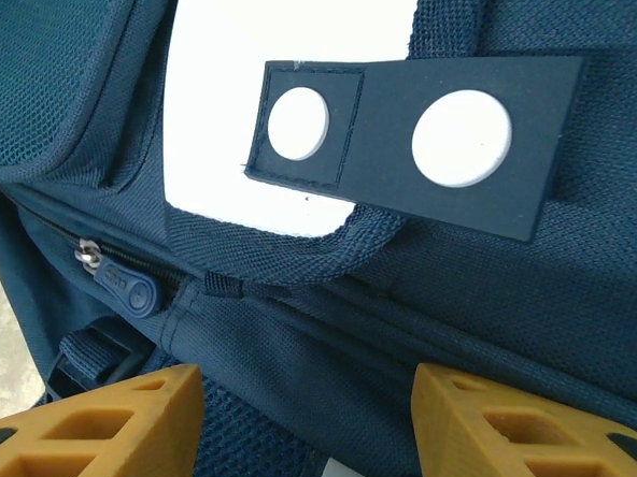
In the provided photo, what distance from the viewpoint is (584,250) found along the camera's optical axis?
0.230 feet

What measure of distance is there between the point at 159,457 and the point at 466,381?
0.188 feet

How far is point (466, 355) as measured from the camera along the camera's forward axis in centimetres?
8.2

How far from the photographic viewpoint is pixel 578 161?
0.069m

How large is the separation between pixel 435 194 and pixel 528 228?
0.049 feet

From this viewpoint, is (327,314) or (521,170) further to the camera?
(327,314)

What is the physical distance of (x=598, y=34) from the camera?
67 millimetres

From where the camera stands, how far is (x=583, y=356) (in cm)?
7.3

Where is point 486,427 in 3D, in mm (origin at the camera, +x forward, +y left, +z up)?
(66, -26, -30)

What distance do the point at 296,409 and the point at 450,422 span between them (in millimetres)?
44

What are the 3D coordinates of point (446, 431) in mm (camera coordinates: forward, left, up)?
(74, -22, -34)

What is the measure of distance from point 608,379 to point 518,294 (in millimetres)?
20

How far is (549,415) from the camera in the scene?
0.230 feet

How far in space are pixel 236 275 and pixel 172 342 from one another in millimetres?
37

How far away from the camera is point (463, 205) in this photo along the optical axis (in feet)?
0.218

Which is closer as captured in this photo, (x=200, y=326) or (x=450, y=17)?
(x=450, y=17)

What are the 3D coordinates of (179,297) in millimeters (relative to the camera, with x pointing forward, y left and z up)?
(117, 39, -16)

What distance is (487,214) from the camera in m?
0.064

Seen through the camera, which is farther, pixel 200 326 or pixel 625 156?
pixel 200 326

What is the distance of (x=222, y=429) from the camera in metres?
0.110

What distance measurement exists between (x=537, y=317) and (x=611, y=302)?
0.038ft
